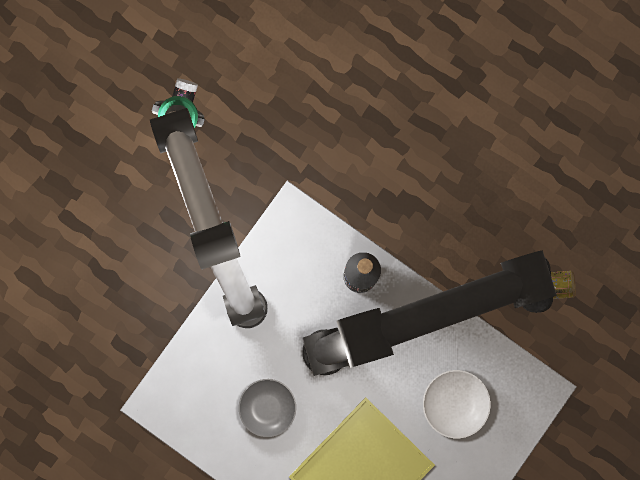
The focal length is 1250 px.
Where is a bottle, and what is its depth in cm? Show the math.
Location: (362, 272)
Edges: (347, 261), (375, 282)
Size in pixels = sqrt((375 - 347)**2 + (282 - 261)**2) = 35 px
Actual size ~ 7.3 cm
Depth = focal length * actual size / size in pixels = 1250 * 7.3 / 35 = 260.7 cm
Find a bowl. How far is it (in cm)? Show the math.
Location: (267, 407)
Edges: (267, 379), (267, 436)
Size in pixels = 436 - 379 = 57 px
Actual size ~ 12.6 cm
Depth = focal length * actual size / size in pixels = 1250 * 12.6 / 57 = 276.3 cm
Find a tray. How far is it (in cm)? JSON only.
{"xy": [365, 451], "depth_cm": 279.1}
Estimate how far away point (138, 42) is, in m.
3.750
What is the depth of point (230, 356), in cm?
281.4
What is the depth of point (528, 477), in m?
3.627
